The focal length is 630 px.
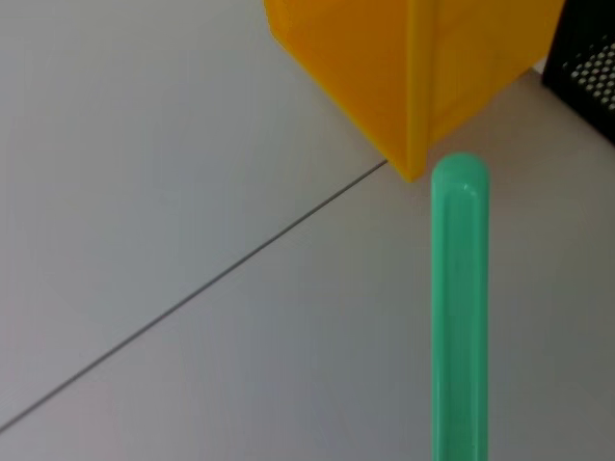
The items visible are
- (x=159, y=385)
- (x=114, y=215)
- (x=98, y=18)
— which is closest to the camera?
(x=159, y=385)

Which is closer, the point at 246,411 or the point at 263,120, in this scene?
the point at 246,411

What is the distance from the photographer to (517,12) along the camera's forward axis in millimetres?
290

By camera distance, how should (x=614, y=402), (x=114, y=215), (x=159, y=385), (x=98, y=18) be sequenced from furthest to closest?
(x=98, y=18)
(x=114, y=215)
(x=159, y=385)
(x=614, y=402)

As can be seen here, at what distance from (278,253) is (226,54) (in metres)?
0.165

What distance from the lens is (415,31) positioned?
9.47 inches

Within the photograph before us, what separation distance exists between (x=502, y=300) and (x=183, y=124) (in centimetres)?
24.0

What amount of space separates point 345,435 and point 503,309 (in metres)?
0.109

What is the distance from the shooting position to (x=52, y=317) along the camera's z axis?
39.1cm

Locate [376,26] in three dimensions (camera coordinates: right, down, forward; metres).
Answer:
(0.041, -0.122, 0.381)

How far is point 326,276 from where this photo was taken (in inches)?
14.62

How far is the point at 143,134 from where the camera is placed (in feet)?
1.441

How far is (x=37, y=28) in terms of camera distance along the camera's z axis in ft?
1.649

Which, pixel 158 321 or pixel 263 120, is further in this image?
pixel 263 120

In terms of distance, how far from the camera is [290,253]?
38.2 cm

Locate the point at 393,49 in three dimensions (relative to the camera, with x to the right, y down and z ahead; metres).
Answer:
(0.050, -0.106, 0.371)

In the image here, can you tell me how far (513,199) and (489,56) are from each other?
0.335ft

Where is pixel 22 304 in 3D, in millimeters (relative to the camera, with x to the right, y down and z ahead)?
(-179, 47, 399)

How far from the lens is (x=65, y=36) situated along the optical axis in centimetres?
49.3

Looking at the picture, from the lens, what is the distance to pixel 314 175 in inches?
15.84

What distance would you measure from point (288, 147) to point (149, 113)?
0.108 meters

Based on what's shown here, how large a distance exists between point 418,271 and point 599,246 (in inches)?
3.91
